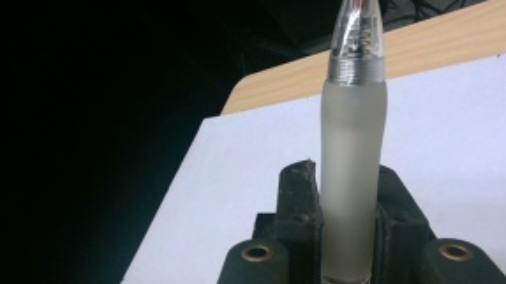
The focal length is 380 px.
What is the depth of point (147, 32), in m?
1.31
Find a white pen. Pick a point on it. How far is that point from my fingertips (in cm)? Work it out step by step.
Where the fingertips would meet: pixel (331, 199), depth ≈ 11.2 cm
White pen: pixel (355, 89), depth ≈ 7.8 cm
Ahead = object depth - fingertip depth = 7.8 - 11.2 = -3.4 cm
Right of the fingertips ≈ 0.2 cm
Down from the fingertips ≈ -2.5 cm
Straight-line distance = sqrt(ahead^2 + right^2 + down^2) = sqrt((-3.4)^2 + 0.2^2 + (-2.5)^2) = 4.2 cm
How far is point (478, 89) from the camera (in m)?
0.29
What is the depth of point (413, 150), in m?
0.30
